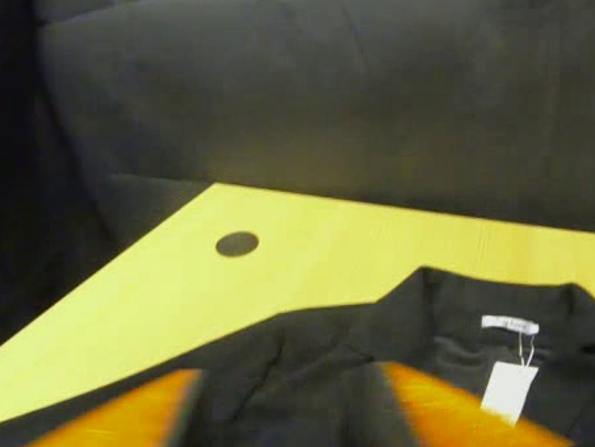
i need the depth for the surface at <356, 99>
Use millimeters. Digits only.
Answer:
550
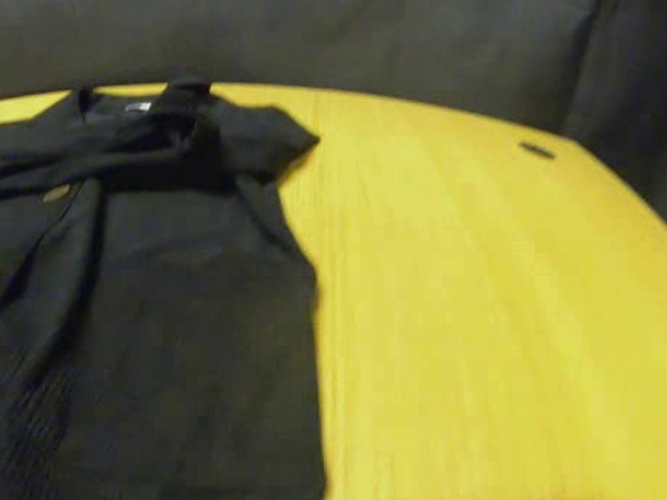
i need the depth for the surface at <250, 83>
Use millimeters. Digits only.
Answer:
800
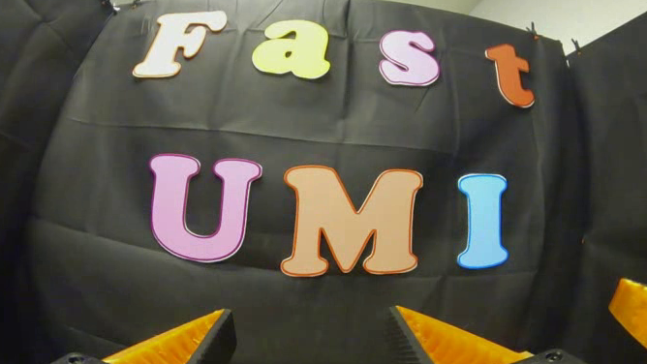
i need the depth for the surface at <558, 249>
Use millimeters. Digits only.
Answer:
612
